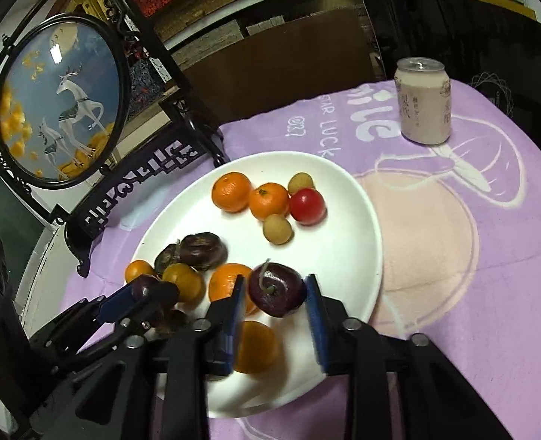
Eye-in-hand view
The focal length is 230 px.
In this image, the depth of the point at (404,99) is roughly 0.185m.
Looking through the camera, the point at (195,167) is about 0.383m away.
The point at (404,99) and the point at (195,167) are 0.338m apart.
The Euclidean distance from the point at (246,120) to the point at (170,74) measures 0.184m.
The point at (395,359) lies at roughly 0.061m from the camera.
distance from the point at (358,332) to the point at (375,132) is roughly 0.257m
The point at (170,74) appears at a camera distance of 0.258m.
